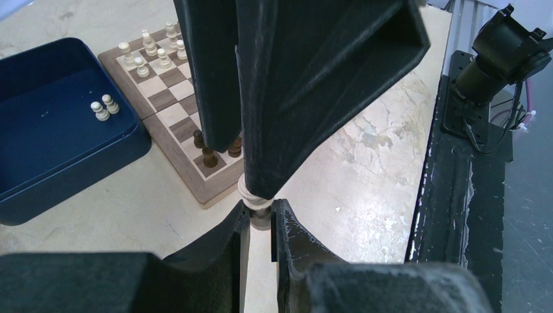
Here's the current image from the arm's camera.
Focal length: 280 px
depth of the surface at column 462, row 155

Around 41.8 centimetres.

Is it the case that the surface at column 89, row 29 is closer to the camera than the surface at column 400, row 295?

No.

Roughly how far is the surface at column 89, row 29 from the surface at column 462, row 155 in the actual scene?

Around 63.3 centimetres.

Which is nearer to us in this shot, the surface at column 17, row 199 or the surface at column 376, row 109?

The surface at column 17, row 199.

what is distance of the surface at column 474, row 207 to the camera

Around 37.9 centimetres.

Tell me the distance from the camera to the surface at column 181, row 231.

Around 33.0 centimetres.

